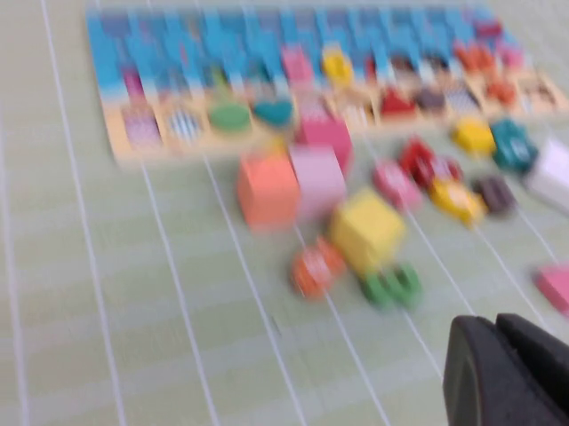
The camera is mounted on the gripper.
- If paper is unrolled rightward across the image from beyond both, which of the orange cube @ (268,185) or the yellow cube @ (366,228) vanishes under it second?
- the yellow cube
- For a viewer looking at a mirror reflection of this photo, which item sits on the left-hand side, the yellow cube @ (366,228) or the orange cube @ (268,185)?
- the yellow cube
